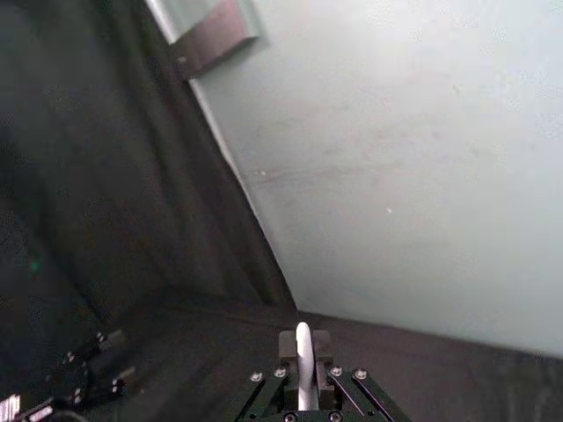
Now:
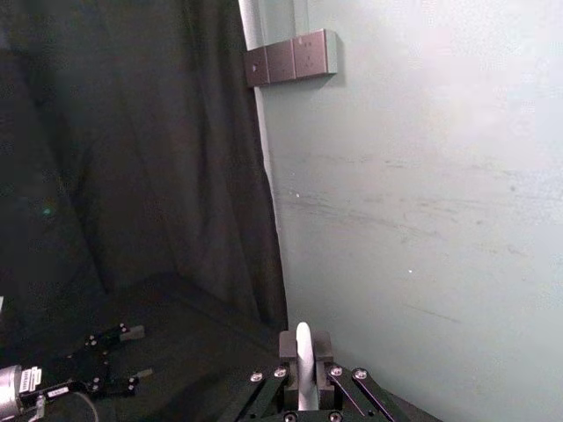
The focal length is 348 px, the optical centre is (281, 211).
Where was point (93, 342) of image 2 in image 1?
[71, 358]
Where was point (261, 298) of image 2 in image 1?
[261, 287]
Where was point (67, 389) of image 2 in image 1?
[50, 409]
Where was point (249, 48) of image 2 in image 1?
[172, 42]
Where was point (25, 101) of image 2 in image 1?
out of view
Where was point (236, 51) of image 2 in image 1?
[160, 49]
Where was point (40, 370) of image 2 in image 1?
[18, 398]
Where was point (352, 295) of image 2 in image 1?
[345, 254]
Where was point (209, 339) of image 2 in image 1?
[205, 331]
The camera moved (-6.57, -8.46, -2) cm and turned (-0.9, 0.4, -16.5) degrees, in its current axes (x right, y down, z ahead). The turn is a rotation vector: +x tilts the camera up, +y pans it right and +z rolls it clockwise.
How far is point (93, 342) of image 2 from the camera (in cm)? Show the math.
In image 1: (71, 358)
Lens distortion: small
Without the rotation = (71, 358) rotated by (0.9, -0.4, 16.5) degrees = (36, 287)
Disparity in x = 36 - 93 = -57 px
Pixels from centre = 36 - 281 = -245 px
Depth = (focal length · move right - pixels from centre · move ahead) / disparity = (348 · (-6.57) - (-245) · (-2)) / (-57) = (-2286.36 - 490) / (-57) = -2776.36 / (-57) = 48.7 cm
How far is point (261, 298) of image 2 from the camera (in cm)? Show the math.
In image 1: (261, 287)
Lens distortion: small
Without the rotation = (261, 287) rotated by (0.9, -0.4, 16.5) degrees = (239, 272)
Disparity in y = 272 - 298 = -26 px
Pixels from centre = 272 - 211 = 61 px
Depth = (focal length · move down - pixels from centre · move ahead) / disparity = (348 · (-8.46) - 61 · (-2)) / (-26) = (-2944.08 - (-122)) / (-26) = -2822.08 / (-26) = 108.5 cm
